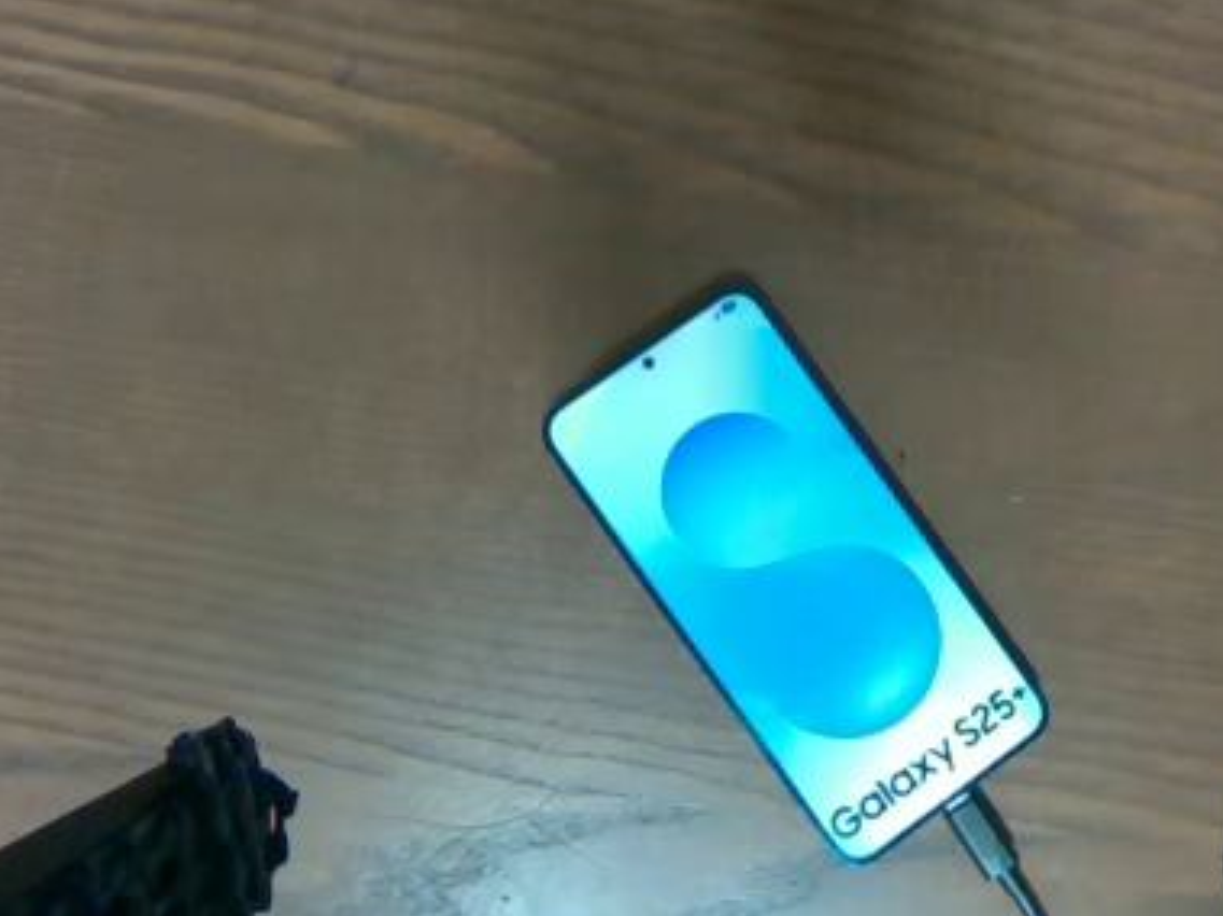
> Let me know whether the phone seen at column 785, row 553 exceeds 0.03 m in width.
Yes
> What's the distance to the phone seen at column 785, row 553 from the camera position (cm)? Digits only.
29.9
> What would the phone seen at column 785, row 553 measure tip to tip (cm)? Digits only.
15.8
